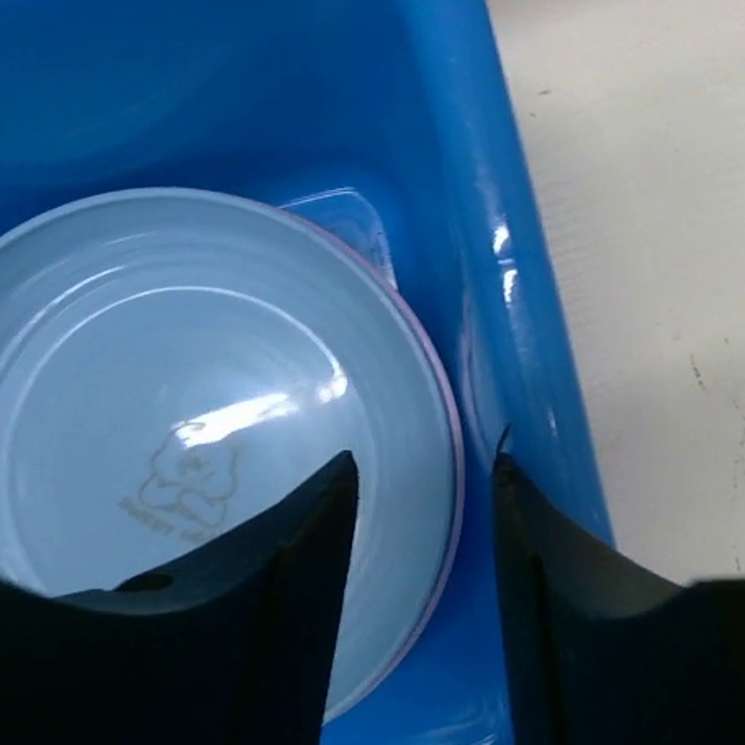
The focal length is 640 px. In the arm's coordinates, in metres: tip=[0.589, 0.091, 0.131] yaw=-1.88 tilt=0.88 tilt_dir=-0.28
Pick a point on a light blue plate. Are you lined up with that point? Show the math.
Light blue plate: at (153, 356)
Going straight down, the gripper lands at: (440, 445)
Error right in the image ~ -0.107 m
Error up in the image ~ 0.031 m
Image right, in the arm's axes = (cos(yaw), sin(yaw)) = (cos(-1.88), sin(-1.88)) = (-0.304, -0.953)
Image up, in the arm's axes = (-sin(yaw), cos(yaw)) = (0.953, -0.304)
Move = error right * image right + error up * image up = -0.107 * (-0.304, -0.953) + 0.031 * (0.953, -0.304) = (0.062, 0.093) m
Goal = tip + move = (0.589, 0.091) + (0.062, 0.093) = (0.651, 0.184) m
Length of the move = sqrt(0.062**2 + 0.093**2) = 0.112 m
Lined up (within 0.02 m)? 0.112 >= 0.02, so no
